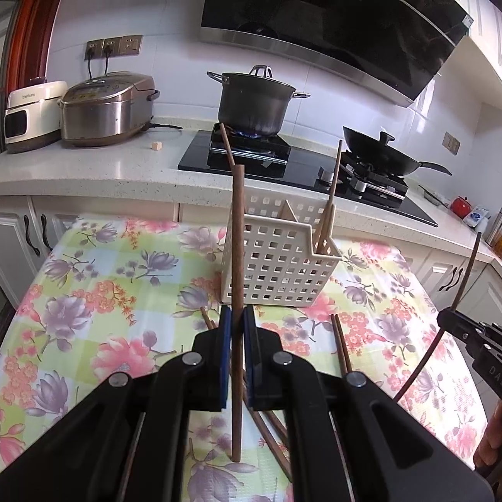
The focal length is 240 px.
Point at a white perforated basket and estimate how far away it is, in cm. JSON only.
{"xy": [284, 272], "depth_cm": 29.9}
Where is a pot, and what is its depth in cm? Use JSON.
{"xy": [254, 103], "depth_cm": 51.4}
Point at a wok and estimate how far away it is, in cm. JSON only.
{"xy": [387, 161], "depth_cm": 59.1}
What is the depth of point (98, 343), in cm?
24.3
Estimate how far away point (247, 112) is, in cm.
53.2
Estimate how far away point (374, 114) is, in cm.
82.2
